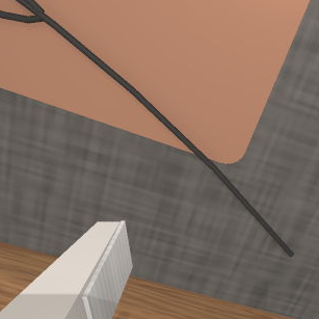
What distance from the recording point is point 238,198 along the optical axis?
207 mm

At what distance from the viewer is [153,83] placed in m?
0.19

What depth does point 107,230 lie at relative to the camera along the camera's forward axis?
110 mm

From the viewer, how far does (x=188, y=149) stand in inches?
7.98

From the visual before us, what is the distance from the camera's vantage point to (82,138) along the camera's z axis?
0.703 ft

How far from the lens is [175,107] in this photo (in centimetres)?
19.3

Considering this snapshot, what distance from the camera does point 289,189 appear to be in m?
0.20

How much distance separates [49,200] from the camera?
23.9cm

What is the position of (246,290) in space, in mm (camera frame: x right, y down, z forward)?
(54, 82, 242)

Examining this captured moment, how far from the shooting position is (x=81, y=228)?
9.60 inches
